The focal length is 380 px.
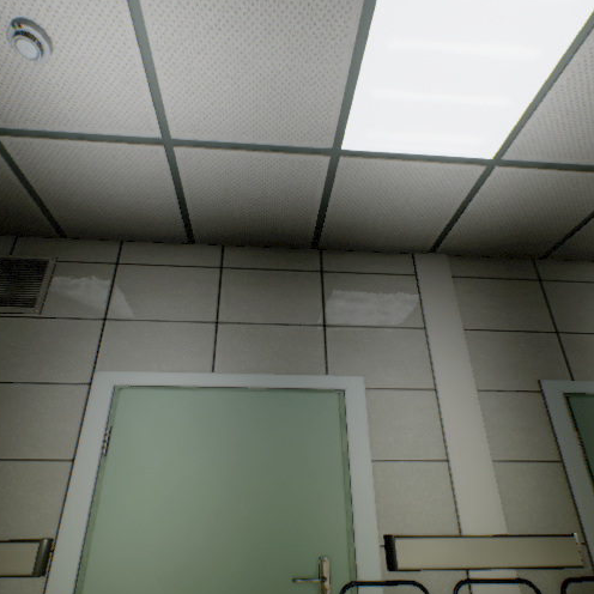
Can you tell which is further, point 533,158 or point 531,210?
point 531,210

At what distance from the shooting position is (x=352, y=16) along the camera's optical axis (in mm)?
1770

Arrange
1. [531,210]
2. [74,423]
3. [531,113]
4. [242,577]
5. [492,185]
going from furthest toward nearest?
[531,210], [492,185], [74,423], [531,113], [242,577]

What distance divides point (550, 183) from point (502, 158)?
0.47 m

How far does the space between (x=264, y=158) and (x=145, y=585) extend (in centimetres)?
256

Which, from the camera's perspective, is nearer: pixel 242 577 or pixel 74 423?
pixel 242 577

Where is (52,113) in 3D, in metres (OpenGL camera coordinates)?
(-1.34, 0.99, -2.13)

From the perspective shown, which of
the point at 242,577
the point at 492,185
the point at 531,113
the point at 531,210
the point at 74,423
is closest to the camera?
the point at 242,577

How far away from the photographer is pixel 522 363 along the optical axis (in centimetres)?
294

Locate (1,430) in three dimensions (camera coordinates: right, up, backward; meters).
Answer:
(-1.88, -0.86, -2.34)

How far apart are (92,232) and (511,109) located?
2.93m

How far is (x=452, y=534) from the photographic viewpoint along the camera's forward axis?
231 cm

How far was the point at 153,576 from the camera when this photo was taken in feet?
6.65

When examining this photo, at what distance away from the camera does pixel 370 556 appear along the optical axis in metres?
2.18

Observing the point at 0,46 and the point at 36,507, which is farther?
the point at 36,507

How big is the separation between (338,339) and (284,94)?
5.39 feet

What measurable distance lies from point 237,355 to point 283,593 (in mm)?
1471

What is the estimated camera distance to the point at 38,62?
73.0 inches

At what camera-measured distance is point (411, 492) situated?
7.89ft

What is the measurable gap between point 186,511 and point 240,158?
2.17 m

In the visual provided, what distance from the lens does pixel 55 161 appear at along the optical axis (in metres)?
2.40

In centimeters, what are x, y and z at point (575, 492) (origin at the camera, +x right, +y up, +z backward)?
(183, -129, -248)

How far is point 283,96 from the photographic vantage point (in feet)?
6.82
